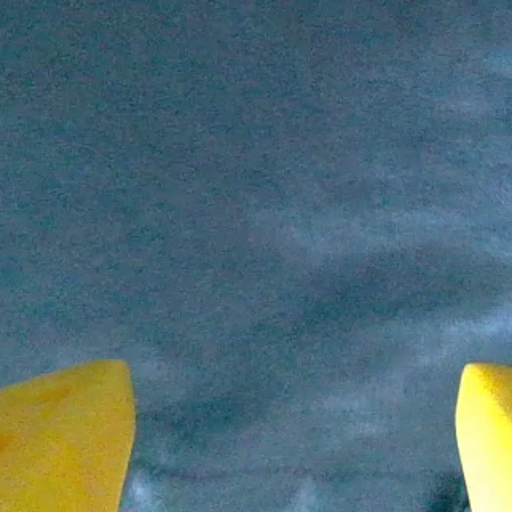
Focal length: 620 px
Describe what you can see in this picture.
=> A blue-grey surface that looks like cloth, with soft folds and lighter patches, fills most of the view. Two yellow gripper fingers reach in at the bottom left and bottom right. Nothing else is clearly visible.
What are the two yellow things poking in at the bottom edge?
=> Most likely the gripper's fingers
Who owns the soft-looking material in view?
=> Can't tell from the photo
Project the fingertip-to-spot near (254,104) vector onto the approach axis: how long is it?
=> 67 mm more.
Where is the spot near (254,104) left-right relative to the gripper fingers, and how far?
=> Close to 10 mm left.
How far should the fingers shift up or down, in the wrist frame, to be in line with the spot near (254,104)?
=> A correction of 20 mm up.
